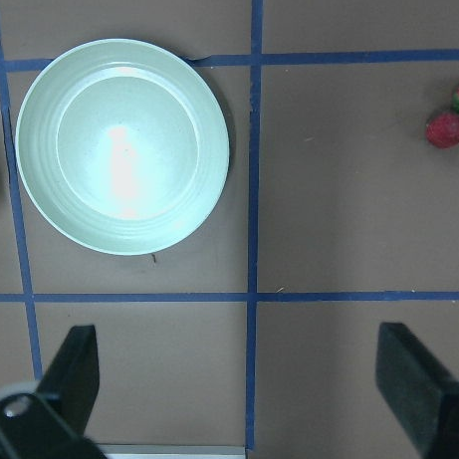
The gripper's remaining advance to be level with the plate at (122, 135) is 29.7 centimetres.
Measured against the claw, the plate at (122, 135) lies left.
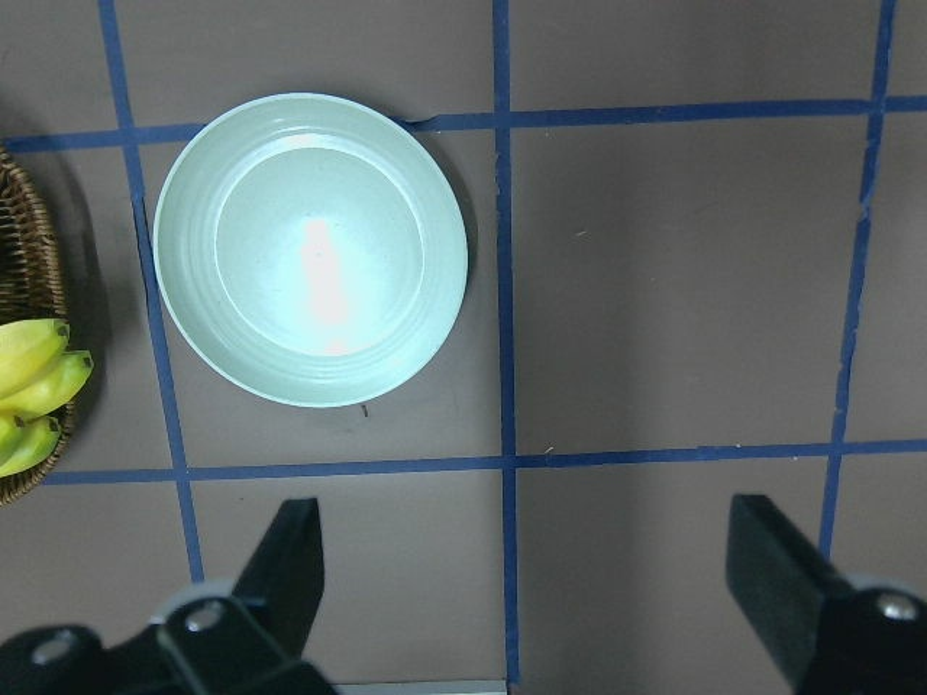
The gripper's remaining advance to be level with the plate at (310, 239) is 29.5 centimetres.
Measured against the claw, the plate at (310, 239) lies left.
